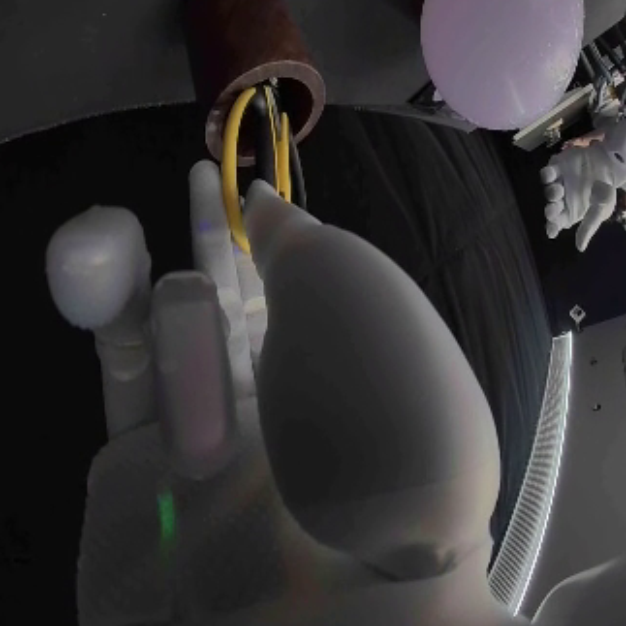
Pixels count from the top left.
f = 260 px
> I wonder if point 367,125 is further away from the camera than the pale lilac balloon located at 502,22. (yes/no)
Yes.
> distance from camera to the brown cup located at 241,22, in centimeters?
10.5
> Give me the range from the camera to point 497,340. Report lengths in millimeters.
1221
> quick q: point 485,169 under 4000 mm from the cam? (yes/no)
Yes.
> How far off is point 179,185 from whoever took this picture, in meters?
0.447
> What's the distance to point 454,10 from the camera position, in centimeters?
13.9
